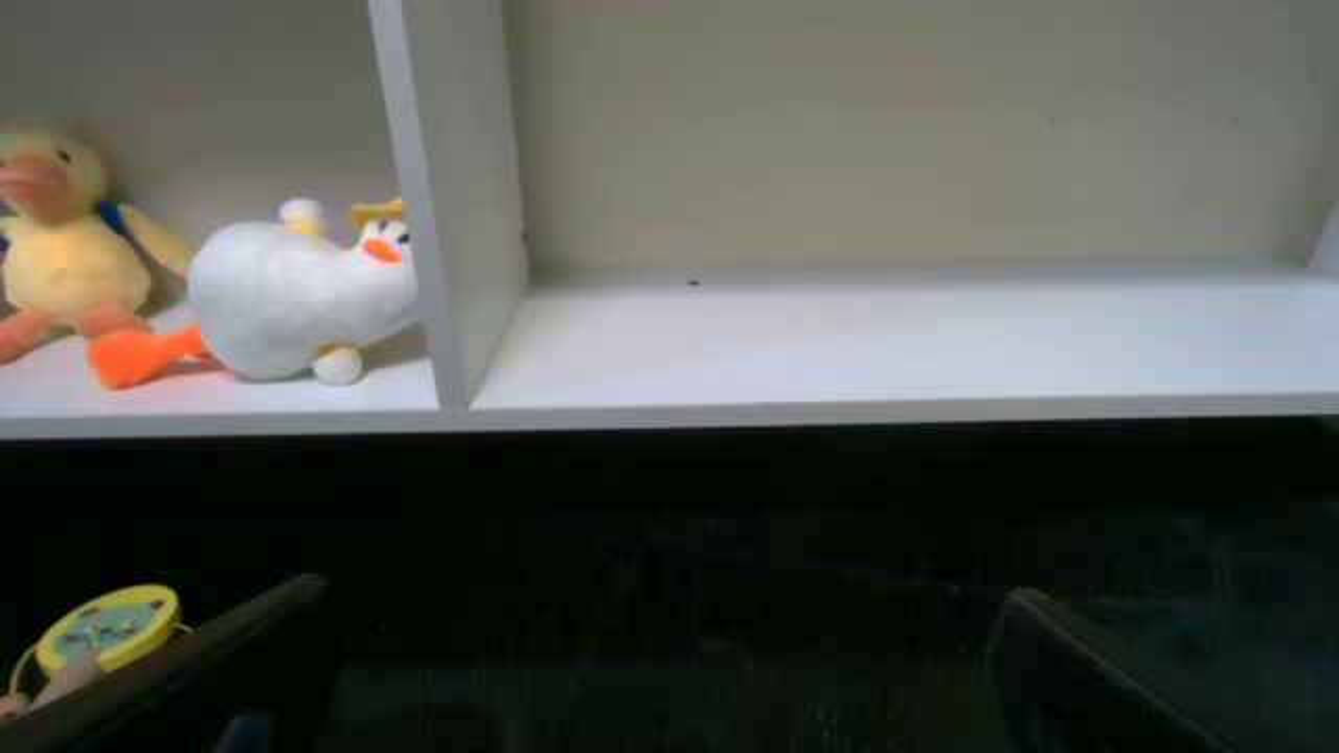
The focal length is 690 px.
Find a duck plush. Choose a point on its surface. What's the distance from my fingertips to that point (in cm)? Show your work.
Where the fingertips would meet: pixel (668, 593), depth ≈ 9.9 cm
Duck plush: pixel (300, 300), depth ≈ 31.1 cm
Forward = object depth - fingertip depth = 31.1 - 9.9 = 21.2 cm
Right of the fingertips ≈ -16.7 cm
Down from the fingertips ≈ -6.8 cm
Straight-line distance = √(forward² + right² + down²) = √(21.2² + (-16.7)² + (-6.8)²) = 27.8 cm
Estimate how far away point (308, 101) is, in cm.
39.6
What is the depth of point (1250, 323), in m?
0.38
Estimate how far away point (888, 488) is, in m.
0.40
